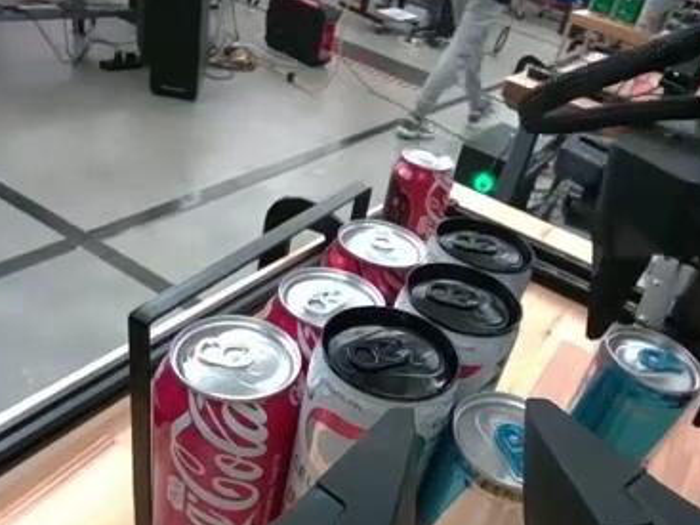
### Which side of the blue-tabbed silver can seen at <645, 380>, left or right from the camera's view, can a gripper come in from sideways with no risk of bumping the black lid seen at <391, 354>? Return JSON.
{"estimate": "right"}

### If objects are stored in an array ordered by image column, with index 0 at the left, which gets the last index: the blue-tabbed silver can seen at <645, 380> or the black lid seen at <391, 354>? Return JSON.
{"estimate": "the blue-tabbed silver can"}

